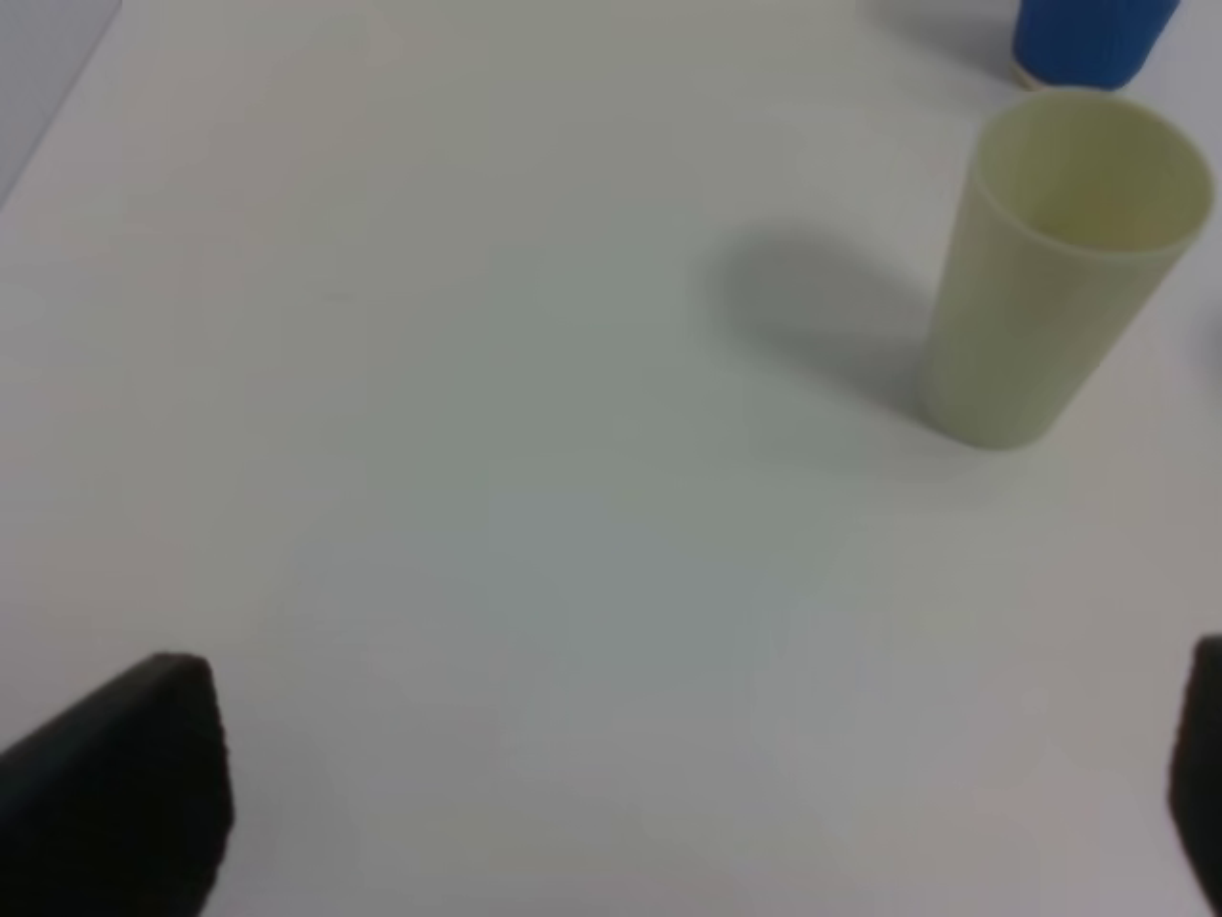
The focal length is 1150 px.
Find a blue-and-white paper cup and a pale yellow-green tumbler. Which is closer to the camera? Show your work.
Blue-and-white paper cup: pixel (1089, 37), depth ≈ 48.9 cm
Pale yellow-green tumbler: pixel (1060, 268), depth ≈ 32.6 cm
Compare the depths: 32.6 < 48.9
Closer: pale yellow-green tumbler
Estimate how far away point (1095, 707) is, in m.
0.355
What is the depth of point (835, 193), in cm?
49.7
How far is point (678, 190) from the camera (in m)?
0.494
